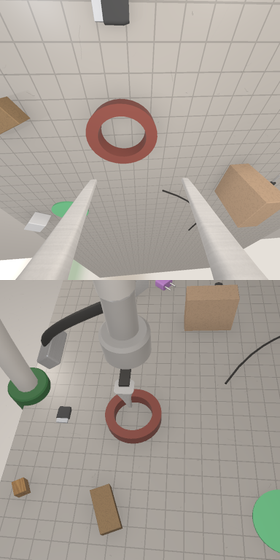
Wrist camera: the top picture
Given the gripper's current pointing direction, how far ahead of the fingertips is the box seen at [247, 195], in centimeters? 4.4
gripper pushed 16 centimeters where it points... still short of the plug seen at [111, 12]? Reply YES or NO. NO
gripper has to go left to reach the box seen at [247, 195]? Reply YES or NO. NO
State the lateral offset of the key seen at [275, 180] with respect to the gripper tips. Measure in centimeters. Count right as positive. 37.2
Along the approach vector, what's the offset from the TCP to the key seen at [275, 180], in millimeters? 111
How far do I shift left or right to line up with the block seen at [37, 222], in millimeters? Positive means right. -289
